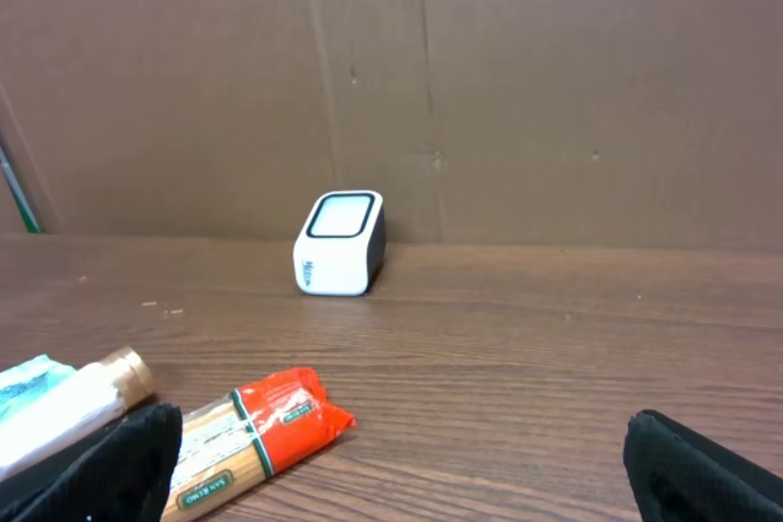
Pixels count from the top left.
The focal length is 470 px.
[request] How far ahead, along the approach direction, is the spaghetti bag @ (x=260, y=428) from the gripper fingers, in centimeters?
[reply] Approximately 16.7 centimeters.
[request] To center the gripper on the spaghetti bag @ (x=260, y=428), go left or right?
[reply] Left, I think.
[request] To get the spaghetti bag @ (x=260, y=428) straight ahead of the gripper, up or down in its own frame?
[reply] The gripper should go down.
